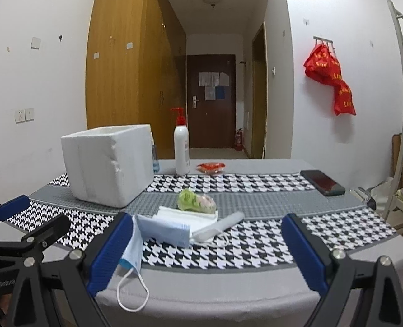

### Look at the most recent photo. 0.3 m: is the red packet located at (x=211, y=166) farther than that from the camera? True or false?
True.

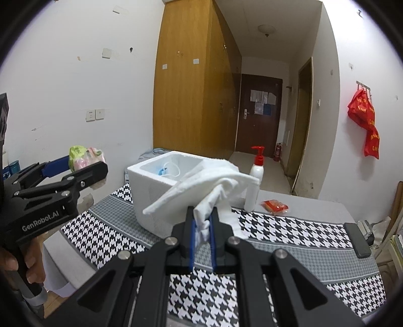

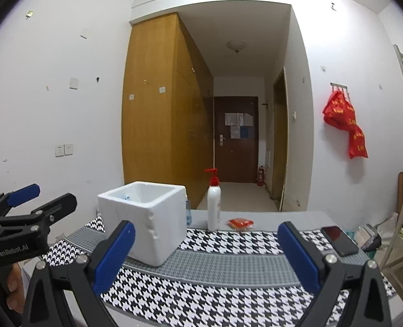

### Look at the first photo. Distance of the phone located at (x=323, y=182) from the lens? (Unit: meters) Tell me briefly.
Estimated at 0.449 m.

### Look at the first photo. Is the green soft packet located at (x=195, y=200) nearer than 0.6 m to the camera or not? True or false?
True.

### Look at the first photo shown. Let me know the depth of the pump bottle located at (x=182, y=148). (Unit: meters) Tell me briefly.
I'd say 0.553 m.

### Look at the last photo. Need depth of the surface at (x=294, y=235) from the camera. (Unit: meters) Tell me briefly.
Roughly 0.084 m from the viewpoint.

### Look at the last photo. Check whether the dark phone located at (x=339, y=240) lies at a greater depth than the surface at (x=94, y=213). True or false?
False.

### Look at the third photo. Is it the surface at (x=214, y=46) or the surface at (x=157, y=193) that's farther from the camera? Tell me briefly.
That would be the surface at (x=214, y=46).

